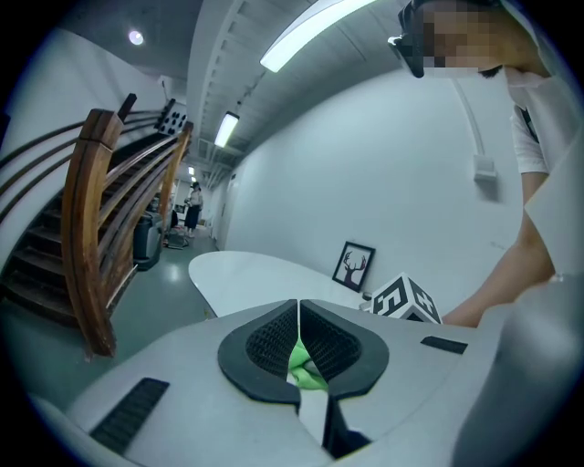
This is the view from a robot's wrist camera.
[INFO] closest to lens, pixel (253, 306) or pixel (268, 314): Pixel (268, 314)
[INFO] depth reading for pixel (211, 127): 209.6 centimeters
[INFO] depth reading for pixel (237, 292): 35.7 centimeters
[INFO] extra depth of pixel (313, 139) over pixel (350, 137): 26.9 centimeters
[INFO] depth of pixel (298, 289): 47.0 centimeters
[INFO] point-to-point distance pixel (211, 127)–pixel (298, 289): 329.7 centimeters
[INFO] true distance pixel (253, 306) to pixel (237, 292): 7.2 centimeters
